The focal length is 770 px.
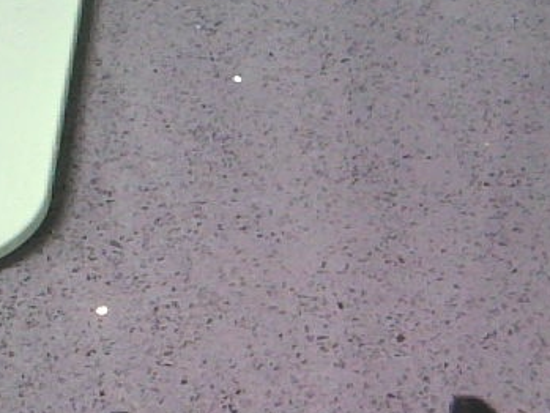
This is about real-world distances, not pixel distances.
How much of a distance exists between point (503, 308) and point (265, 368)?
95mm

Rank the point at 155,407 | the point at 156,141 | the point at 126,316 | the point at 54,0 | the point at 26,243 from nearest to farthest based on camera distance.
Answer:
1. the point at 155,407
2. the point at 126,316
3. the point at 26,243
4. the point at 156,141
5. the point at 54,0

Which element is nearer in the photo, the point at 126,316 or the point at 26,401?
the point at 26,401

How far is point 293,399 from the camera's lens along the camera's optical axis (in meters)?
0.28

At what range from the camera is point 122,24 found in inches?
16.89

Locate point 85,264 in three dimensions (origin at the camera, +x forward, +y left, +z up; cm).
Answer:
(32.5, 7.9, -2.4)

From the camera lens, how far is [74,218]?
0.34m

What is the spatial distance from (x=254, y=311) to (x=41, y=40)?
0.21 meters

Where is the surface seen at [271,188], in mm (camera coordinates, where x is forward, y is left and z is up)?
(346, 1, 8)

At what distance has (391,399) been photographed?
0.28 meters

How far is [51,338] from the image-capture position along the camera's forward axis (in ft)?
0.99

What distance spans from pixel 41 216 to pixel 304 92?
14.0 cm

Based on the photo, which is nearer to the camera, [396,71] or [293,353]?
[293,353]

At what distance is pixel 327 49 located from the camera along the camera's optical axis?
0.41 meters

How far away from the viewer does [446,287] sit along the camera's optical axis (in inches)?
12.05

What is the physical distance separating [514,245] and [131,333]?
15.9cm

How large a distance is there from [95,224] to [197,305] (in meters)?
0.06

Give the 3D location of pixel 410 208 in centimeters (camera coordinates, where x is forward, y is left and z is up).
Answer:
(33.3, -5.8, -0.1)

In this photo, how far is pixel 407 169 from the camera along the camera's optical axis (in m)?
0.35

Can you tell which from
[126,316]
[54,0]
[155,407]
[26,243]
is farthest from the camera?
[54,0]

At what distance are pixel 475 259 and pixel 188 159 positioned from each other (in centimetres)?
13.7

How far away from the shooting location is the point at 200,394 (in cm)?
28.3

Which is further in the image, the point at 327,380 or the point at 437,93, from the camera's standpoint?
the point at 437,93
